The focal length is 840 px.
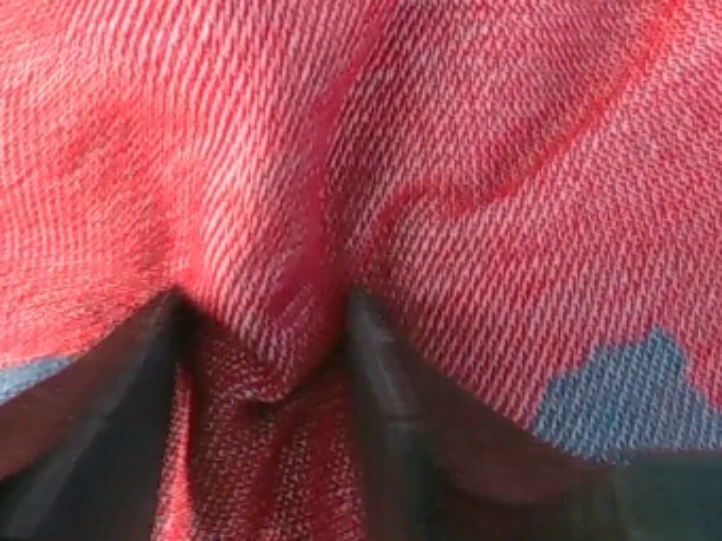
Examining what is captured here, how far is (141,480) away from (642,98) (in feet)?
0.36

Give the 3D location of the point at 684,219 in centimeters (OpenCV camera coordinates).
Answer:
(5.7, -0.9, 15.2)

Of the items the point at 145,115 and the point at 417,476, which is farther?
the point at 145,115

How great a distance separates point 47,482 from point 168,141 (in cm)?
7.1

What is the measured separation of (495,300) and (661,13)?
0.06 meters

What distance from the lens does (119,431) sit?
85 mm

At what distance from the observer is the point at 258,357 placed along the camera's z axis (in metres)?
0.13

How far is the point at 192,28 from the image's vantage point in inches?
4.74

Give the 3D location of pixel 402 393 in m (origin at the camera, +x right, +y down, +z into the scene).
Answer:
(0.005, 0.014, 0.098)

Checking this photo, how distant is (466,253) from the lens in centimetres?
14.5

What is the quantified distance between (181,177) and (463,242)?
0.162ft

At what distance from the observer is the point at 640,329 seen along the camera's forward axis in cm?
15.0

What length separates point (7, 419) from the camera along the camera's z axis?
87mm

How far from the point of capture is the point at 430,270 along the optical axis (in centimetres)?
14.4

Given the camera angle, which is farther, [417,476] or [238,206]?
[238,206]

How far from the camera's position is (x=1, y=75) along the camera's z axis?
130 mm

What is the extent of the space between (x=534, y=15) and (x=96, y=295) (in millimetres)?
91

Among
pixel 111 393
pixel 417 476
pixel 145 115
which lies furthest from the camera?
pixel 145 115

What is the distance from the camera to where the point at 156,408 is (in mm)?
106

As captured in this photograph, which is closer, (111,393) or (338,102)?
(111,393)

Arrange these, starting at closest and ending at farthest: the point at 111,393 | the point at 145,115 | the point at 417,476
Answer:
the point at 417,476
the point at 111,393
the point at 145,115

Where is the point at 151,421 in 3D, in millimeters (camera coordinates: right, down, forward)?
(-26, 19, 103)
